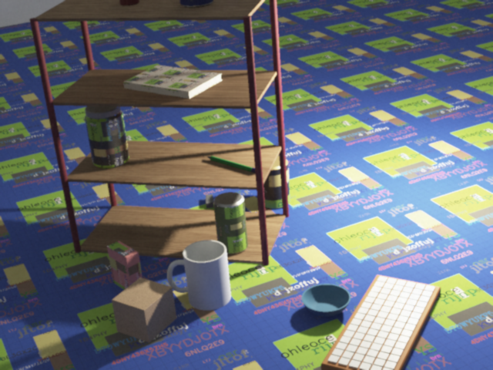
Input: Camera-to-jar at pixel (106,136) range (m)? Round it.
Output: Approx. 1.8 metres.
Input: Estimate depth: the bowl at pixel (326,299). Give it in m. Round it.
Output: Approx. 1.6 metres.
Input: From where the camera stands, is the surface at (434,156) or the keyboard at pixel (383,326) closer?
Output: The keyboard at pixel (383,326).
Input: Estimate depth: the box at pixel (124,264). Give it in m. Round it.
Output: Approx. 1.6 metres.
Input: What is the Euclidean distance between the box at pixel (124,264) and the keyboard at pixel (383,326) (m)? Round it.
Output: Approx. 0.5 metres.
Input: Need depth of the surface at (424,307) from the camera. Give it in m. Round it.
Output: Approx. 1.5 metres.
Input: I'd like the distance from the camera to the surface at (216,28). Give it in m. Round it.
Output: Approx. 3.4 metres.
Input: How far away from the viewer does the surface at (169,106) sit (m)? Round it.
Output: Approx. 1.6 metres.
